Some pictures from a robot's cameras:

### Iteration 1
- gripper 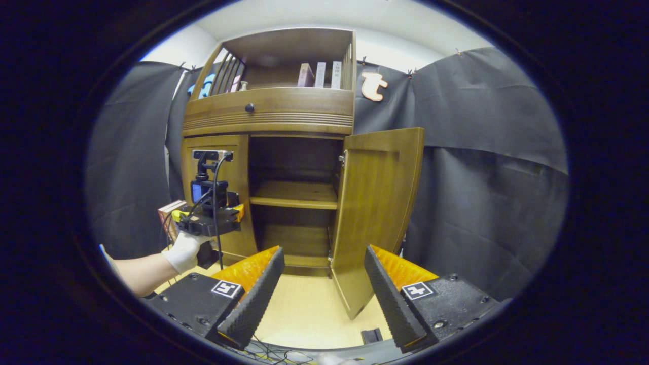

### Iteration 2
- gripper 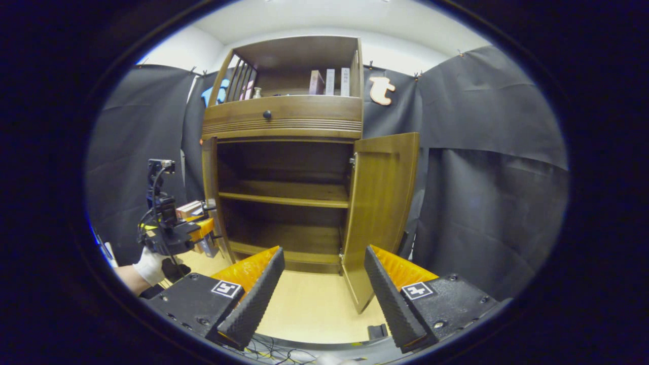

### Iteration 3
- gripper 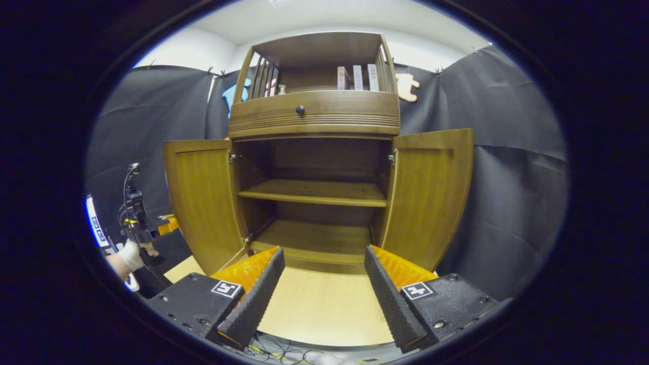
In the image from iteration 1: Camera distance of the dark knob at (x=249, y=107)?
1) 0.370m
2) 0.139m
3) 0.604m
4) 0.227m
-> 1
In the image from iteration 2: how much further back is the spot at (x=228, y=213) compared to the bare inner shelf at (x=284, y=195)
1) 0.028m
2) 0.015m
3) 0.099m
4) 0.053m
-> 3
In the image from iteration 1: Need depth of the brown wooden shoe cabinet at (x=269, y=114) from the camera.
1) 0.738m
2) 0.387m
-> 2
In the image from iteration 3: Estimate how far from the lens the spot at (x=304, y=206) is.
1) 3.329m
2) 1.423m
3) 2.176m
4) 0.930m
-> 4
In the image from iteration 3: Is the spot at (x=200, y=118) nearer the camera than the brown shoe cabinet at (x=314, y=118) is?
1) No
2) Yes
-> 1
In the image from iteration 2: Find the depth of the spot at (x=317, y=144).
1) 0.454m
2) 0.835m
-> 2
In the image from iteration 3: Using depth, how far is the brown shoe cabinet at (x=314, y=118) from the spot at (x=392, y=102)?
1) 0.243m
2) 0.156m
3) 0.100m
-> 1
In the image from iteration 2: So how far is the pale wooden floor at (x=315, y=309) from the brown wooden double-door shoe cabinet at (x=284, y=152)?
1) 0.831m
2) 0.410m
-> 1
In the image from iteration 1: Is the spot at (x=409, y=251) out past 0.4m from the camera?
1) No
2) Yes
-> 2
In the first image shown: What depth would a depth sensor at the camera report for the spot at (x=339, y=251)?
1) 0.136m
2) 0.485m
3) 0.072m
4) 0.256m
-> 2
